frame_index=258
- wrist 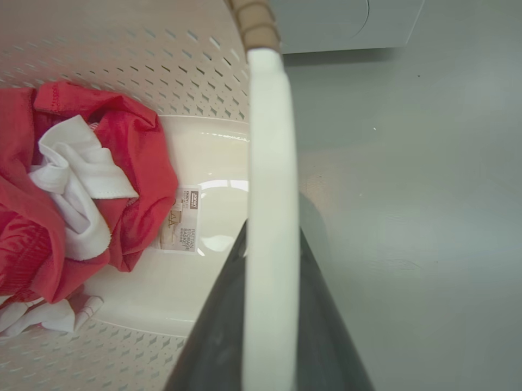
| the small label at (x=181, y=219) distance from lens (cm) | 22.4 |
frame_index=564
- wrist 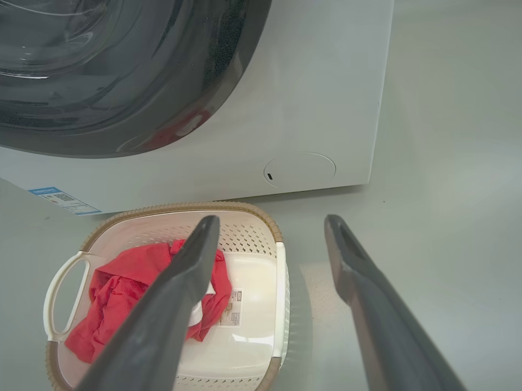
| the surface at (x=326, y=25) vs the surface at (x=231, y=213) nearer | surface at (x=326, y=25) |
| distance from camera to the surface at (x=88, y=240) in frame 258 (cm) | 17.5 |
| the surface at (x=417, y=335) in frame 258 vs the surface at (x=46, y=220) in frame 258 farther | surface at (x=417, y=335) in frame 258 |
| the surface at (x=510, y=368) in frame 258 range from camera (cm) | 16.0 |
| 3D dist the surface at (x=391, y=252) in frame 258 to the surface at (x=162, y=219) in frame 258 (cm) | 17.8 |
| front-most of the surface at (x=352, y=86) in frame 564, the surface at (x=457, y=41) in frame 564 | surface at (x=352, y=86) in frame 564 |
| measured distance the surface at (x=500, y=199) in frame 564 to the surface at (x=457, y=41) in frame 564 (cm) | 40.5 |
